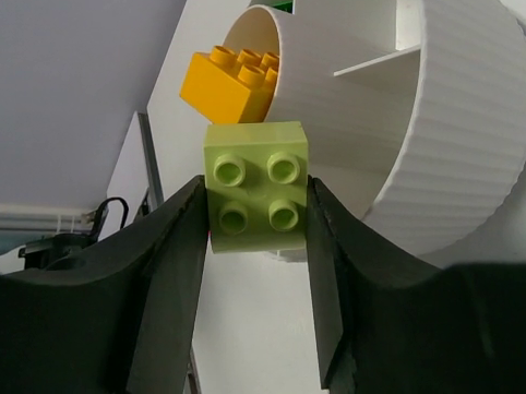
Within the camera frame, is the yellow lego near (229, 87) situated up or down from the lime green lego near (256, 162)?
A. down B. up
Answer:
B
Does forward motion of 5.7cm put the gripper's fingertips on the near side of the point level with the yellow lego near (229, 87)?
A. No B. Yes
Answer:
A
Looking at the picture, are the fingertips to the right or to the left of the yellow lego near (229, 87)?
A. left B. right
Answer:
B
